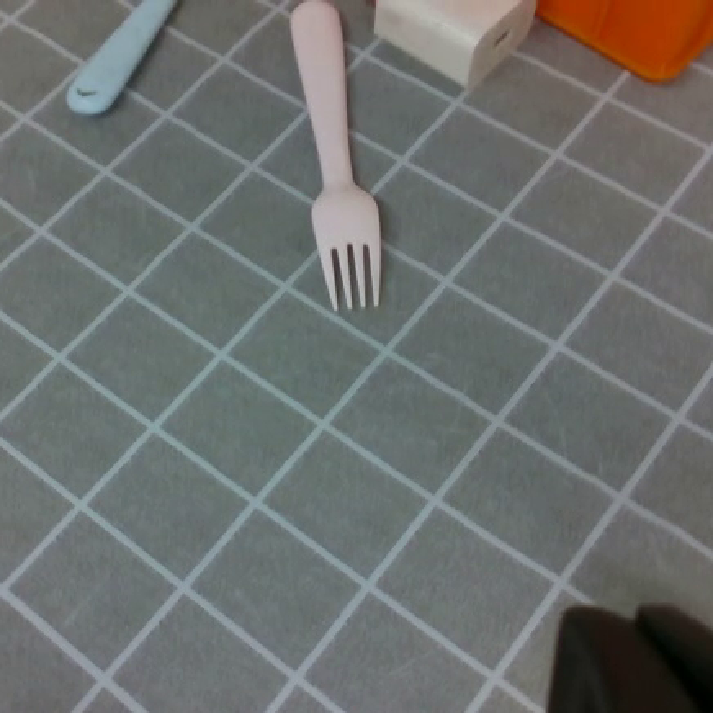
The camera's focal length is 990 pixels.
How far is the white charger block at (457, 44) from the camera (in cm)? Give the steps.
Real size ≈ 5.5 cm
Edges: (391, 44), (519, 44)
Size in pixels = 519 − 391 = 128 px
Depth = focal length × real size / size in pixels = 990 × 5.5 / 128 = 42.5 cm
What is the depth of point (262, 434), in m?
0.37
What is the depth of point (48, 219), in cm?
41.5
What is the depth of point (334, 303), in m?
0.39
